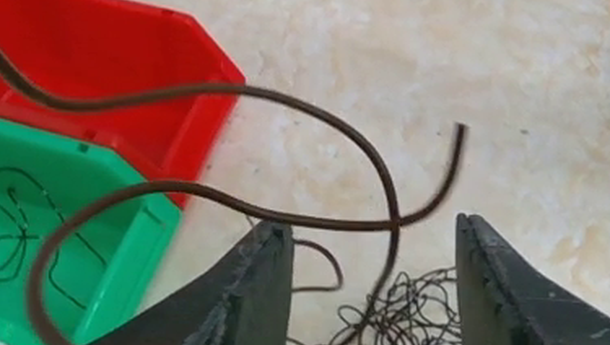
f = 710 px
Is the surface at (475, 26) in front of the surface at (104, 301), as seen from the camera?
no
Need the farther of the surface at (565, 327) and the surface at (62, 218) from the camera.
the surface at (62, 218)
From this vantage point, how far off is the surface at (194, 113)? In millimetres, please.
483mm
What distance is there between the surface at (565, 327) and the surface at (152, 132)? In millimetres, please.
464mm
Depth to the surface at (152, 132), please. In millimetres, please.
529mm
Given 300mm, is the surface at (350, 238) nearer the camera than that?
no
In three-dimensional space, how far apart are the surface at (350, 238) and the surface at (104, 301)? In millimetres, please.
167mm
